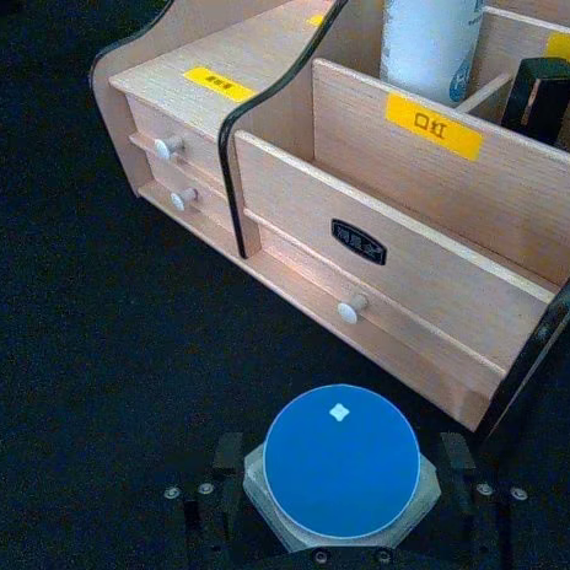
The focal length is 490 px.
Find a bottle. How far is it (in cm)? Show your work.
Position in the image: (429, 42)
Endpoints: (382, 47), (473, 53)
Span in pixels = sqrt((473 - 382)^2 + (53 - 47)^2) = 91 px
Physical span ≈ 4.2 cm
Depth = focal length * physical span / span in pixels = 490 * 4.2 / 91 = 22.6 cm
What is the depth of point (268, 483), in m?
0.160
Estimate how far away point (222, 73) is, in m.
0.281
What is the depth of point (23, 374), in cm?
25.0
